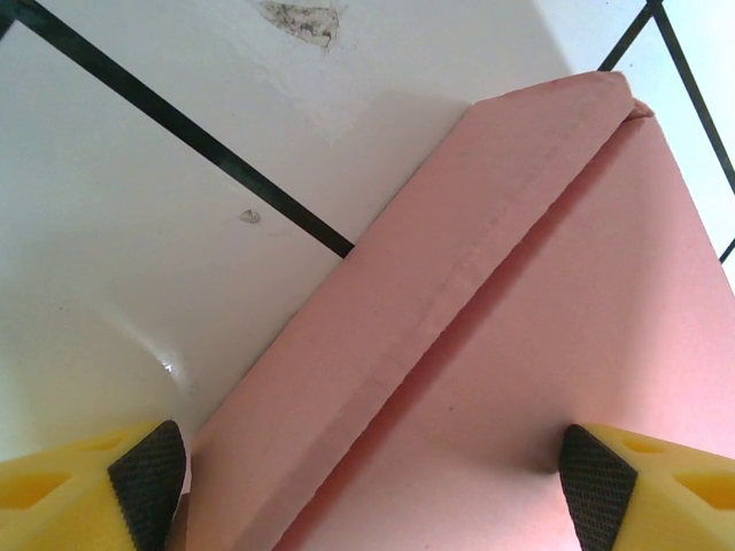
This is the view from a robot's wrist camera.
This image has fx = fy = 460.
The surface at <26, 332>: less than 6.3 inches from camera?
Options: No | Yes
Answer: Yes
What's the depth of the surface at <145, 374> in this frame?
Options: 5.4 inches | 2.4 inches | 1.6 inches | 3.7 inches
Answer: 3.7 inches
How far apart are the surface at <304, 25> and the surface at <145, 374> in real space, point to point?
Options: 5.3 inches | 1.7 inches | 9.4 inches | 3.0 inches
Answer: 3.0 inches
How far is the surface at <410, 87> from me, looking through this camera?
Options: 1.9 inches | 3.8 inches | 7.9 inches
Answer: 3.8 inches
